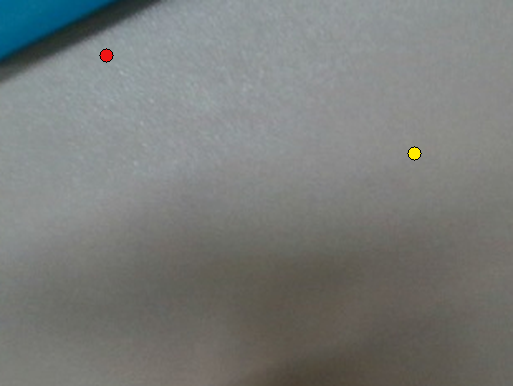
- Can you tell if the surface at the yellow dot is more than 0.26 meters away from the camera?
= nope
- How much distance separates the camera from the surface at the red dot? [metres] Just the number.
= 0.175
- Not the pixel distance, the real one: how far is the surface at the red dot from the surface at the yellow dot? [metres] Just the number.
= 0.087
